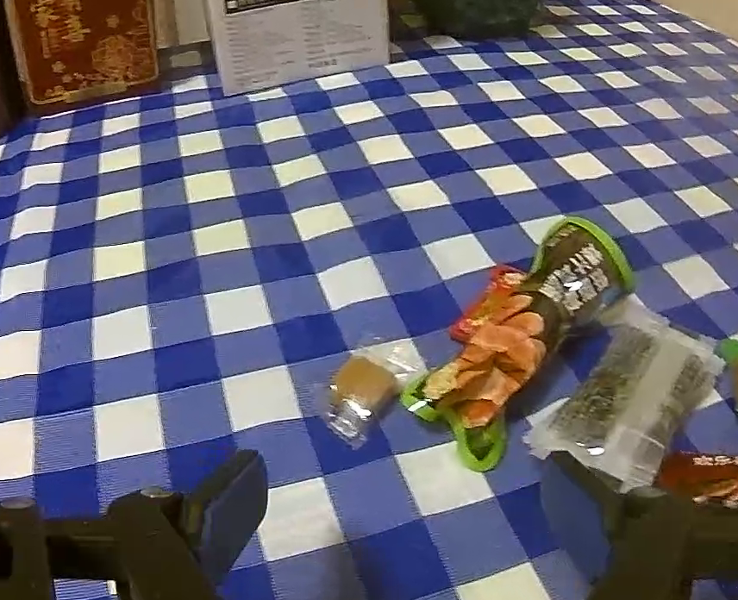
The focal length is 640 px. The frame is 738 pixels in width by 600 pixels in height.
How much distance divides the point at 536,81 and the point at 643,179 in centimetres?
14.6

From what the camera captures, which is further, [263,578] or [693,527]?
[263,578]

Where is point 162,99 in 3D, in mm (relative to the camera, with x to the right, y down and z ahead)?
(-158, -152, 455)

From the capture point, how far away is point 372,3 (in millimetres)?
447

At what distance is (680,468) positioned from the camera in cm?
20.5

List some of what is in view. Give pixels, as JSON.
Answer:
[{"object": "clear-wrapped brown biscuit", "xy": [362, 384]}]

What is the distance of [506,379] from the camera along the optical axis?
229mm

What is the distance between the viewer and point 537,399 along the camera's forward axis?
0.245 metres

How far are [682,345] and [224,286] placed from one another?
0.205 metres

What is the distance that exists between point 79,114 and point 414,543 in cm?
40.8

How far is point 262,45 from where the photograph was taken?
0.442 meters

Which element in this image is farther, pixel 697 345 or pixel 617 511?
pixel 697 345

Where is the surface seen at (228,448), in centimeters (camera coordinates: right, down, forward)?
(-5.3, 5.5, 23.2)

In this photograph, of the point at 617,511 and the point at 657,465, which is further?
the point at 657,465

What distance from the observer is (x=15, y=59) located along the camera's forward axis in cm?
42.3

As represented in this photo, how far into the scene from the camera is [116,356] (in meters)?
0.265

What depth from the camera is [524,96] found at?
1.455 ft

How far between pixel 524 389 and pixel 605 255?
6.6cm
